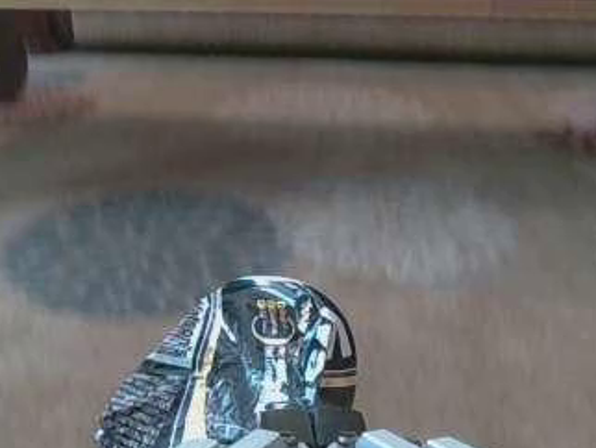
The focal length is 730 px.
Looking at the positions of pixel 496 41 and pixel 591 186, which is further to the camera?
pixel 496 41

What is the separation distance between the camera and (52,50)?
193.8 cm

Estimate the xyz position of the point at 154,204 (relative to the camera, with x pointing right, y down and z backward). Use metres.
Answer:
(-0.209, -0.028, -1.053)

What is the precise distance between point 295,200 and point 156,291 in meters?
0.312

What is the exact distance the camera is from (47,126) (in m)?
1.384

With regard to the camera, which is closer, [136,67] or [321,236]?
[321,236]

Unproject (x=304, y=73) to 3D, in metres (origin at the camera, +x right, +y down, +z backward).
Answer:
(0.015, -0.372, -1.813)

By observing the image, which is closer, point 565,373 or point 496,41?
point 565,373

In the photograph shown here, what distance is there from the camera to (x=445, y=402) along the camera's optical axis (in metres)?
0.653

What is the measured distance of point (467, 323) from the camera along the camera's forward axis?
776mm

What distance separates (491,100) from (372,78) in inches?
12.07

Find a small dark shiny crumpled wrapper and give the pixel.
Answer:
(237, 358)

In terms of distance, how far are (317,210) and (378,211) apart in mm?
87

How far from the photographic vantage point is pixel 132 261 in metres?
0.886

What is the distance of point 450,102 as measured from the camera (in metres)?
1.593

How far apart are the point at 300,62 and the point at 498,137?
73.5cm

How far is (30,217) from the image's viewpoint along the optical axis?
1.002m

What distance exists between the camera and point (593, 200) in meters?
1.098
